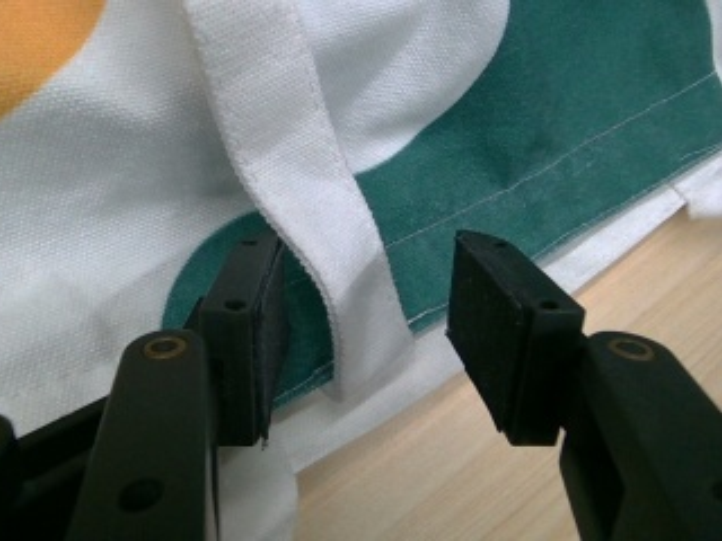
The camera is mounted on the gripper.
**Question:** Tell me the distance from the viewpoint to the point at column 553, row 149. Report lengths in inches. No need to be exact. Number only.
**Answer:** 6

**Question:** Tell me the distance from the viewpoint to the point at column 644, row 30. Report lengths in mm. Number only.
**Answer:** 172

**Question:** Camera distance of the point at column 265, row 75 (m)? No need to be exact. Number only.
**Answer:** 0.09

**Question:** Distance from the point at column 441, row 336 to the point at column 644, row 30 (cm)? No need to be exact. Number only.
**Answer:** 13

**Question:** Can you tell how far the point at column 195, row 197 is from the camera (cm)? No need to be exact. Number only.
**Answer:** 10

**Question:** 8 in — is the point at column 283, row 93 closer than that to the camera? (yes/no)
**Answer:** yes

